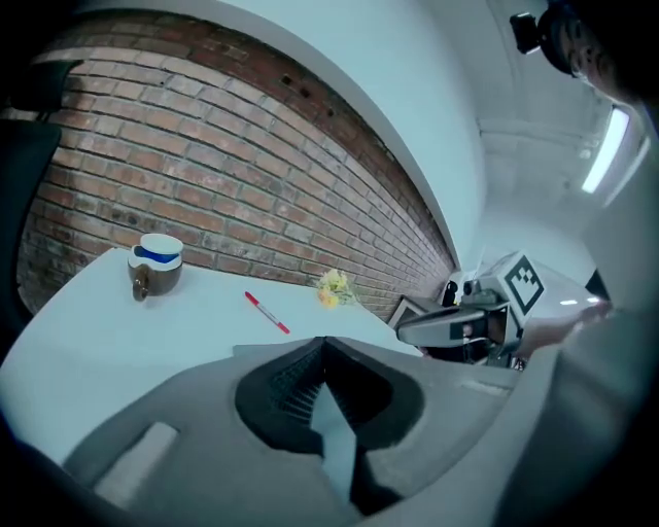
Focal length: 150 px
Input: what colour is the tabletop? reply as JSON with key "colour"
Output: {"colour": "white"}
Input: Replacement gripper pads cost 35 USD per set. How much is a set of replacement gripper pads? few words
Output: 35 USD per set
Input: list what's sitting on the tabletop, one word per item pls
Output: Mug, pen, flowers
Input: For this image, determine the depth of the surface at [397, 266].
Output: ~1.073 metres.
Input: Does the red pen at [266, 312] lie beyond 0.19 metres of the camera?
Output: Yes.
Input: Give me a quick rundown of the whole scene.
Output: A gripper's view of a white table with a mug, a red and white pen and a small bunch of yellow flowers on it, against a brick wall. A dark chair is on the left, and on the right is a device with a black and white square marker. Part of a person's face shows in the top right corner.
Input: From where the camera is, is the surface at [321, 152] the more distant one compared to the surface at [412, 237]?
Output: No.
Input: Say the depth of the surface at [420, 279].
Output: ~1.449 metres.
